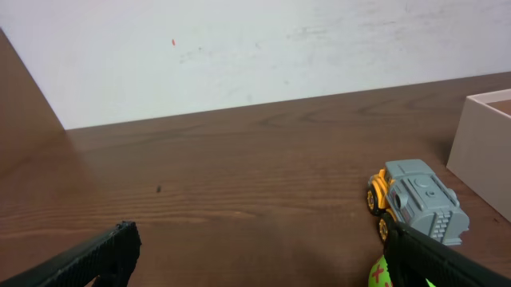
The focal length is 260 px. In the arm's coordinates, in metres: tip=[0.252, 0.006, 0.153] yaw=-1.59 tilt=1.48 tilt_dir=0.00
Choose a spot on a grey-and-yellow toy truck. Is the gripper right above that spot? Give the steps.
Grey-and-yellow toy truck: pixel (410, 198)
Spot straight below the gripper: below the image
Error right in the image ≈ 0.122 m
Error up in the image ≈ 0.106 m
Image right, in the arm's axes = (cos(yaw), sin(yaw)) = (cos(-1.59), sin(-1.59)) = (-0.019, -1.000)
Image up, in the arm's axes = (-sin(yaw), cos(yaw)) = (1.000, -0.019)
Move = error right * image right + error up * image up = 0.122 * (-0.019, -1.000) + 0.106 * (1.000, -0.019) = (0.104, -0.124) m
Target = tip + move = (0.252, 0.006) + (0.104, -0.124) = (0.356, -0.118) m
Length of the move = sqrt(0.104^2 + (-0.124)^2) = 0.162 m
Lined up (within 0.02 m)? 0.162 >= 0.02, so no
